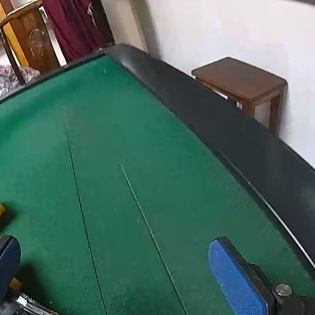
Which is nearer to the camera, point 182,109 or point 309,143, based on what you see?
point 182,109

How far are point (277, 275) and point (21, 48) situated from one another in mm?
2175

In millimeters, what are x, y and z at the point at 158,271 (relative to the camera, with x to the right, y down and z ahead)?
(3, 77, 153)

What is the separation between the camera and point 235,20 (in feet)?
3.143

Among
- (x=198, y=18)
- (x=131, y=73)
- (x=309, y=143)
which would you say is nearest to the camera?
(x=131, y=73)

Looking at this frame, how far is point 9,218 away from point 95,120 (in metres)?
0.173

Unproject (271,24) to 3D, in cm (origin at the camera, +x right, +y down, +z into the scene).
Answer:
(47.4, -51.9, 78.1)

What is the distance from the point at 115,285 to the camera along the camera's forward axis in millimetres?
149

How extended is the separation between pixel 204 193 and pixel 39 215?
154 mm

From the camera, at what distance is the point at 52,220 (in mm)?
202

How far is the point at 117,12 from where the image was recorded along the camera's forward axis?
1.566 m

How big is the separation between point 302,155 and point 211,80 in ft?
1.688

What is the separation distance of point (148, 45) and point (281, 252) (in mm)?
2029

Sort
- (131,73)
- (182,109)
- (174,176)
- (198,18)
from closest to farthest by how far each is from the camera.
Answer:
(174,176), (182,109), (131,73), (198,18)

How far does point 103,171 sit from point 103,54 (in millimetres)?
419

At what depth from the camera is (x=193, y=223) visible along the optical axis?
0.581ft

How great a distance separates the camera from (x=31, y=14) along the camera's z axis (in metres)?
0.901

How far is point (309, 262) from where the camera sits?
127 millimetres

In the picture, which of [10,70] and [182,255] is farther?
[10,70]

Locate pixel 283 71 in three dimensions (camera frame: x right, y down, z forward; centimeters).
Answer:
(52.8, -35.0, 85.4)

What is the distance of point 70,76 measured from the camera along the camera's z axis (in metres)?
0.491

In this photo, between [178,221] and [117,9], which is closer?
[178,221]

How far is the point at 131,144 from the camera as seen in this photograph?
0.864 ft
